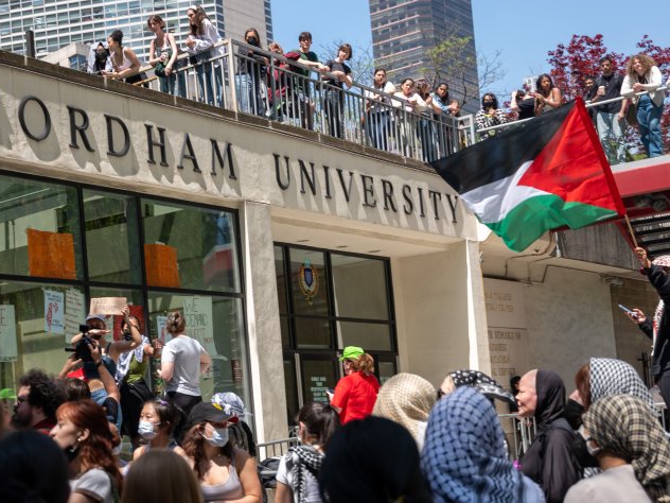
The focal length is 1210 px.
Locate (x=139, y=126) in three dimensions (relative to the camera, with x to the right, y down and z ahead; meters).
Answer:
(-2.12, -1.35, 13.15)

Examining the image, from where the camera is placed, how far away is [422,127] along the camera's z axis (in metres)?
18.7

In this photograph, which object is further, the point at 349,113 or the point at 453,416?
the point at 349,113

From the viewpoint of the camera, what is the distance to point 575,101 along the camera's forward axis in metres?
11.5

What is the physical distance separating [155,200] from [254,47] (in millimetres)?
2665

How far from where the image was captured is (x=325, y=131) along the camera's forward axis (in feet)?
53.9

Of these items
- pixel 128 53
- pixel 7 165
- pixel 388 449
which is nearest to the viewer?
pixel 388 449

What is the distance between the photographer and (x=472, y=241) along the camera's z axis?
744 inches

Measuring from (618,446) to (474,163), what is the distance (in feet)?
24.5

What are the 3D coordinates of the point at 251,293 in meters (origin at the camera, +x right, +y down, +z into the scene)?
(-0.99, 0.50, 14.47)

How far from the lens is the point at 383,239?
17856 millimetres

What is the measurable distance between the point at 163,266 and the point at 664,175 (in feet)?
24.7

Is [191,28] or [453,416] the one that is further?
[191,28]

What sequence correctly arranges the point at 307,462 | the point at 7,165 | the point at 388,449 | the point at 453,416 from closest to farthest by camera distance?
the point at 388,449, the point at 453,416, the point at 307,462, the point at 7,165

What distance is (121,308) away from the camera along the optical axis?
12.3m

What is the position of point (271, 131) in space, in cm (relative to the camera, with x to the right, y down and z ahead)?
(-78, -149, 1500)

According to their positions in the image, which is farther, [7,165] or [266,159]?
[266,159]

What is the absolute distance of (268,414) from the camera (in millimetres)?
14316

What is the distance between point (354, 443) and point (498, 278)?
17829mm

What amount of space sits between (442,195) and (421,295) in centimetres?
192

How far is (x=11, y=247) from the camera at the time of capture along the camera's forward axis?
1203 cm

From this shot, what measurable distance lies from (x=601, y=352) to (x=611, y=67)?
801 centimetres

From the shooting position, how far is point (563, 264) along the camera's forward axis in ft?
76.2
